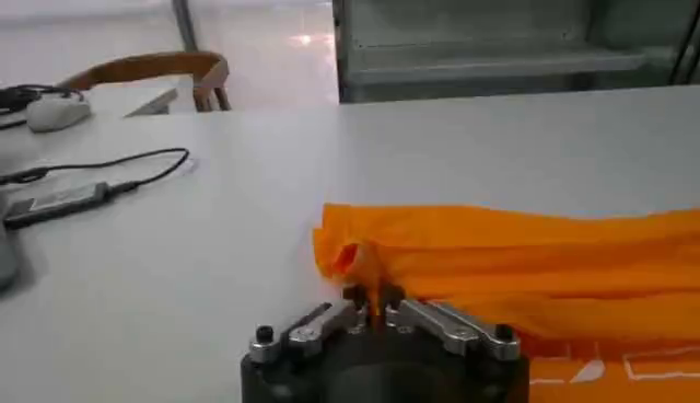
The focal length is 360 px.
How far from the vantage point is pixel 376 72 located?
1.083 metres

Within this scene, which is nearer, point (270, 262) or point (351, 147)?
point (270, 262)

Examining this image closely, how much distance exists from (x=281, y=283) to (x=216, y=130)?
0.348m

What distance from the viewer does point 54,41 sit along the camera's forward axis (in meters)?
1.611

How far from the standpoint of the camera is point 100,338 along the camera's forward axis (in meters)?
0.208

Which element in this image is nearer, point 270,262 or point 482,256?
point 482,256

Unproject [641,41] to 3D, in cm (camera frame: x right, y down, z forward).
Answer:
(89.5, -50.8, 110.5)

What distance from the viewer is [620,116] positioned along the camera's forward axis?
0.467 m

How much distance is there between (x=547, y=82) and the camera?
1.420m

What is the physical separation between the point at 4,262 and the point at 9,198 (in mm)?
153

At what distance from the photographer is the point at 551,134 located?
1.413 feet

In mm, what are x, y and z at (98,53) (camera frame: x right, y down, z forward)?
(-1156, -700, 1639)

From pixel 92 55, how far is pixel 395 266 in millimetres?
2006

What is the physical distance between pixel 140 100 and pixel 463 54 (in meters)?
0.980

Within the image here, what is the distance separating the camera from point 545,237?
248 mm

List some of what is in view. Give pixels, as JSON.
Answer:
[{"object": "orange cloth", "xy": [370, 281]}]

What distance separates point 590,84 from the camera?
136.0cm

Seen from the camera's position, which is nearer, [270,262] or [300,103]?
[270,262]
